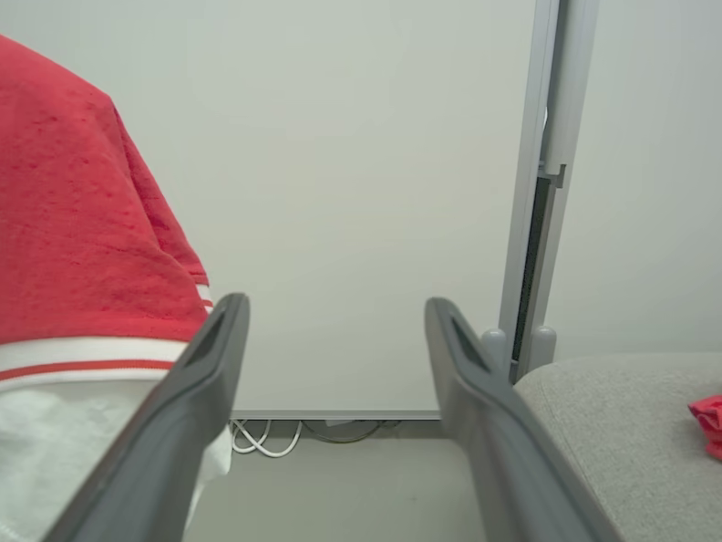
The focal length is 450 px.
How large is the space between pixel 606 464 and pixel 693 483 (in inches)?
2.08

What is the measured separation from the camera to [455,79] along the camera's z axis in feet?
1.964

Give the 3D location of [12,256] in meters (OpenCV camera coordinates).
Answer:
(-0.128, -0.005, 0.155)

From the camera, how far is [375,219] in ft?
2.177

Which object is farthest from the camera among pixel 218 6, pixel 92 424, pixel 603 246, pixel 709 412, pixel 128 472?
pixel 603 246

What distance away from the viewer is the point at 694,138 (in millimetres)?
627

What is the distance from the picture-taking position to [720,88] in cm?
60.2

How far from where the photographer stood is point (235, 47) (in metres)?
0.581

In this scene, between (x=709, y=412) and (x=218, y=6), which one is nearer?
(x=709, y=412)

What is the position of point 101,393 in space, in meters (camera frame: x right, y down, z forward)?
(-0.101, 0.048, 0.166)

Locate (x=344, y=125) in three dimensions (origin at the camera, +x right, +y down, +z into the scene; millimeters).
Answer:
(-24, -199, 617)

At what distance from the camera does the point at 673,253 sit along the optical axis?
2.259 ft

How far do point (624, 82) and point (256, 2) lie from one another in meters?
0.490

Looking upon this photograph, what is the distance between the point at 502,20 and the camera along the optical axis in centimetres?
57.5

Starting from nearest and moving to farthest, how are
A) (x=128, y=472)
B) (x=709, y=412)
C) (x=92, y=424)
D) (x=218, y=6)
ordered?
(x=128, y=472)
(x=92, y=424)
(x=709, y=412)
(x=218, y=6)

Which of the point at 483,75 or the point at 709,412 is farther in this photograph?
the point at 483,75

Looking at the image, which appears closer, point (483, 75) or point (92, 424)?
point (92, 424)

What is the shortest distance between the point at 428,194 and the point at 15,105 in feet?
1.793

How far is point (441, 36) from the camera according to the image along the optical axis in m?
0.581

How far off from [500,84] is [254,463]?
0.718 m

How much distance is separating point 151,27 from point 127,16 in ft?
0.111

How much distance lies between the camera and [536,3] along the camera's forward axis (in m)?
0.568

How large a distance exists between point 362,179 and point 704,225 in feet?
1.683
